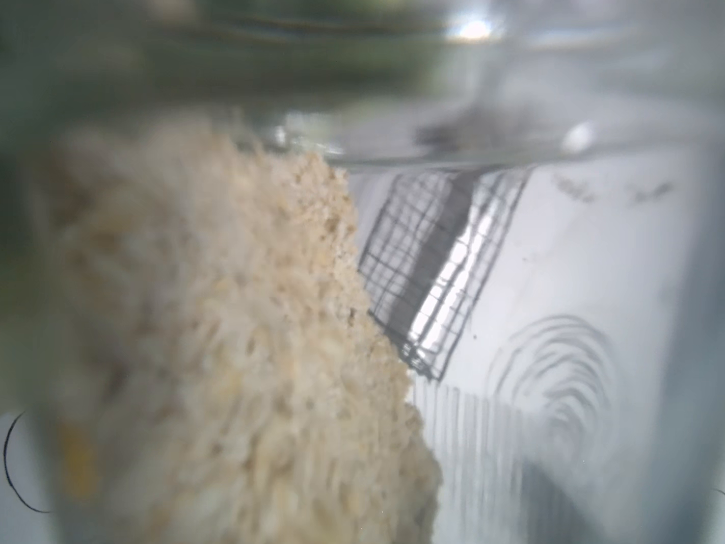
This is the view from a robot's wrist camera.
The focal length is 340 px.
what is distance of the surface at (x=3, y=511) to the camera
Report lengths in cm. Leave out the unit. 40.1
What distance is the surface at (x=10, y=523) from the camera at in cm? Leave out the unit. 40.1
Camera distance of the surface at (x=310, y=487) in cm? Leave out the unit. 6.4
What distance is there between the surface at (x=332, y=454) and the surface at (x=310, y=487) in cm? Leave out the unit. 0.6
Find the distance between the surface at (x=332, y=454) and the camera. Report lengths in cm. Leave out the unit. 6.7
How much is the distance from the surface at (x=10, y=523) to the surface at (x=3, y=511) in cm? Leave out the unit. 1.5
